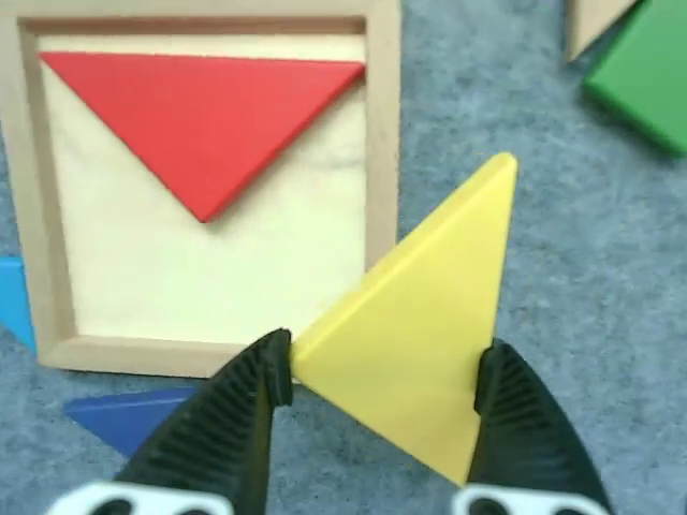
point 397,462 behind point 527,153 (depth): 2.5 centimeters
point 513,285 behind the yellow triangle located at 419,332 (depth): 4.3 centimeters
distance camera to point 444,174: 14.7 centimeters
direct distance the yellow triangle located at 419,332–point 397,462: 8.1 centimeters
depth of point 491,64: 14.0 centimeters
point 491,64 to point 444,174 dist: 3.3 centimeters
